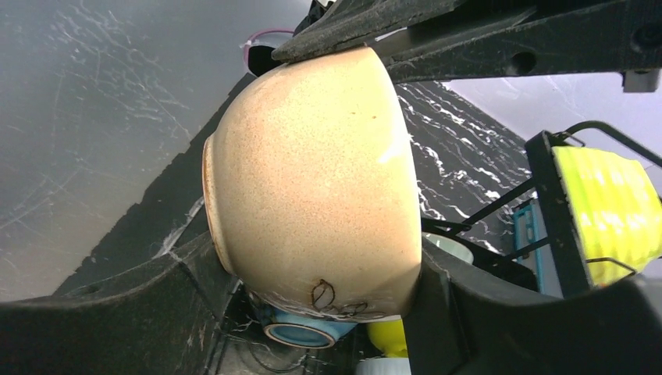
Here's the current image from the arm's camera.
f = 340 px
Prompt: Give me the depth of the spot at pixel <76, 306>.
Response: 5.5 centimeters.

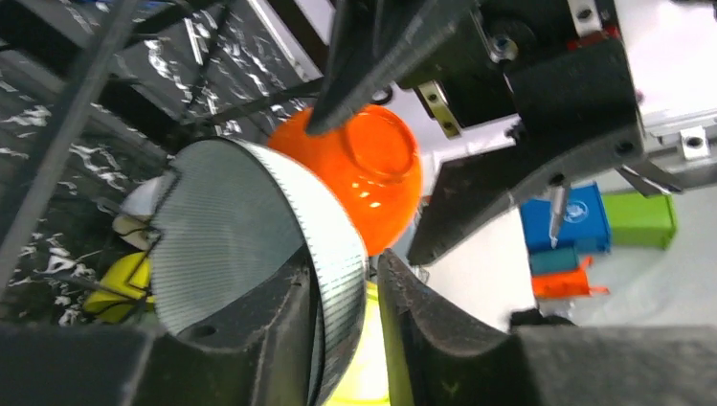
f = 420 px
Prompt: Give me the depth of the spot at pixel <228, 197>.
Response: 15.7 centimeters.

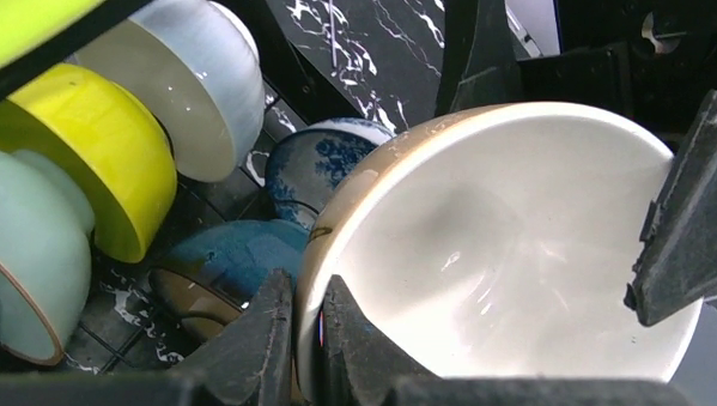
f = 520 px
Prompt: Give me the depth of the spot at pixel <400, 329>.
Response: 16.8 centimeters.

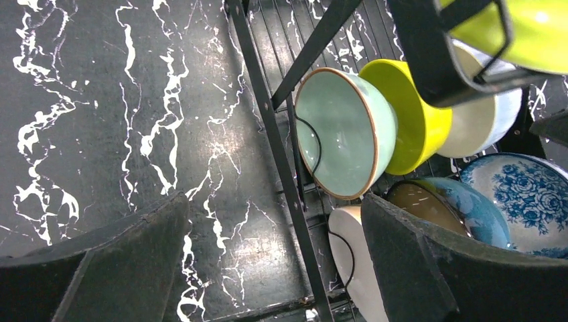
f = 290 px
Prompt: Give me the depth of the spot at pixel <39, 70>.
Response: 27.9 centimeters.

